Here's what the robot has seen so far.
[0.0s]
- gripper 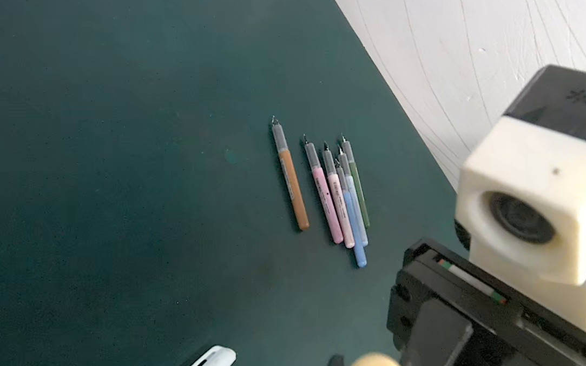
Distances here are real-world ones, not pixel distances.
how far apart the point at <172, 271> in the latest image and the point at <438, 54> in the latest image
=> around 0.547 metres
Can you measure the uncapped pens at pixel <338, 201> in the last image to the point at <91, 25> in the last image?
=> around 0.263 metres
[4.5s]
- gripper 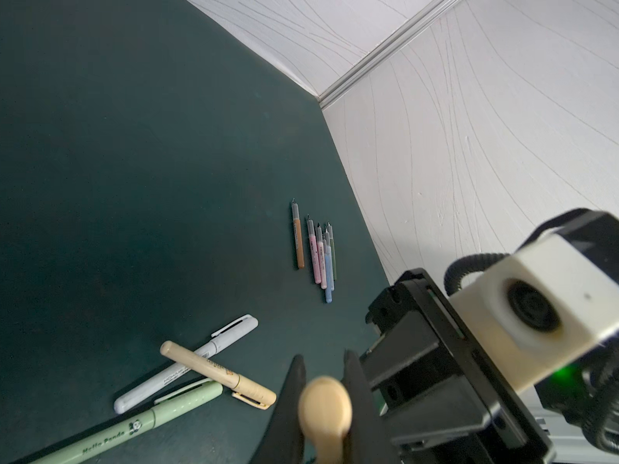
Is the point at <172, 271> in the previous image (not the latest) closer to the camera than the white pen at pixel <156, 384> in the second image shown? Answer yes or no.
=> no
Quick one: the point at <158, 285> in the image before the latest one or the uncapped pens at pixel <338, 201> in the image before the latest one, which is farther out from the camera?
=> the uncapped pens at pixel <338, 201> in the image before the latest one
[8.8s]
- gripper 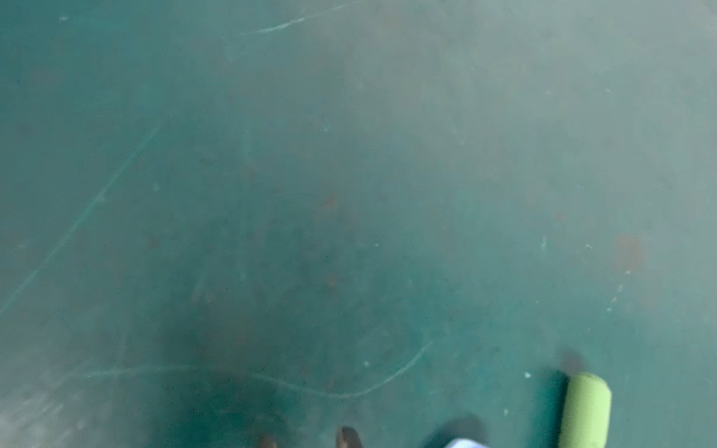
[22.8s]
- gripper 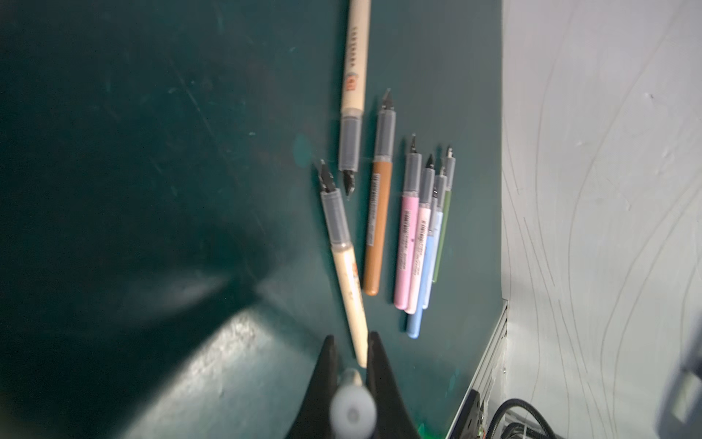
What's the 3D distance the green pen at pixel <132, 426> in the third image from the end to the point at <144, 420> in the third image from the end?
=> around 0.008 metres
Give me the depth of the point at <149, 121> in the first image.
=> around 0.326 metres
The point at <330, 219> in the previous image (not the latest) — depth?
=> around 0.133 metres
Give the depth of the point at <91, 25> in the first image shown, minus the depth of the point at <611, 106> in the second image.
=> -0.152 metres
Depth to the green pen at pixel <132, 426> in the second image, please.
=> around 0.190 metres
